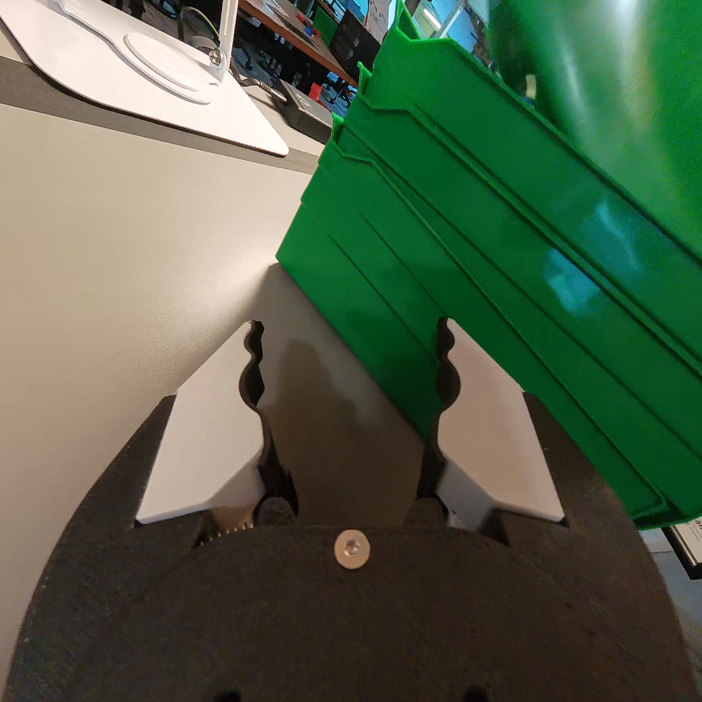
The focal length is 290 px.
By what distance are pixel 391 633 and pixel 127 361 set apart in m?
0.145

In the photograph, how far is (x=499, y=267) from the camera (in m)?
0.148

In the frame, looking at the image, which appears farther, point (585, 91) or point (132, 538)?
point (585, 91)

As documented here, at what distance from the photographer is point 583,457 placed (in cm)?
7.0

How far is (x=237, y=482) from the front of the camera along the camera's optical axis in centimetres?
6.5

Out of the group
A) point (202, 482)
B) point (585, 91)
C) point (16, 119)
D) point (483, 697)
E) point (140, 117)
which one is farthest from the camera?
point (140, 117)

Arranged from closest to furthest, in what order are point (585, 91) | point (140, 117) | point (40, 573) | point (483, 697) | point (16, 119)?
1. point (483, 697)
2. point (40, 573)
3. point (585, 91)
4. point (16, 119)
5. point (140, 117)

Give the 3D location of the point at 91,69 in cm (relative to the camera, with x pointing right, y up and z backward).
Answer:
(-19.2, 20.8, -21.8)

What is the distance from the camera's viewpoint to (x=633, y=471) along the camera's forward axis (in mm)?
145

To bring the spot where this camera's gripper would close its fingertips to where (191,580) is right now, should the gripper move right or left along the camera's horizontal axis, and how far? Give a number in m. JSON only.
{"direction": "left", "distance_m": 0.026}

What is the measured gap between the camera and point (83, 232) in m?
0.153

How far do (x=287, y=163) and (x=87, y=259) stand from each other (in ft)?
0.894

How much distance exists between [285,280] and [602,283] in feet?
0.629

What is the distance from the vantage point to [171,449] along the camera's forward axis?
0.072 m

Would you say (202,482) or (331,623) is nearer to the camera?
(331,623)

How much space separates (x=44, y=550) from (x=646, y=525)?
25.2 cm

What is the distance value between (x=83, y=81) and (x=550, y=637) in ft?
1.163

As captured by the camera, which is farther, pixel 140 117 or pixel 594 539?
pixel 140 117

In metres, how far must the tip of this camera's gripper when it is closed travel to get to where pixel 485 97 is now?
0.114

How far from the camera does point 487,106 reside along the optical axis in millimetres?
130

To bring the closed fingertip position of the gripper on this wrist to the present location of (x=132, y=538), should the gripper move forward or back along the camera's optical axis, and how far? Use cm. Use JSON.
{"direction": "back", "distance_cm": 9.7}

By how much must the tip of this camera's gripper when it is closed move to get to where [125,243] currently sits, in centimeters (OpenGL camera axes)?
(-12.6, 4.4, -1.1)

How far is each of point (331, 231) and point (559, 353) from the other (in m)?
0.147

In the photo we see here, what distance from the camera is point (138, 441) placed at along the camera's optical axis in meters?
0.074

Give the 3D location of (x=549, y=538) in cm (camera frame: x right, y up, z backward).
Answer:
(3.7, -3.5, -5.5)

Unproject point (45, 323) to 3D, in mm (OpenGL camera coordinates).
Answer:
(-127, 11, -123)

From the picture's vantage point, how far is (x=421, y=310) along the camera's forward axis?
0.181 meters
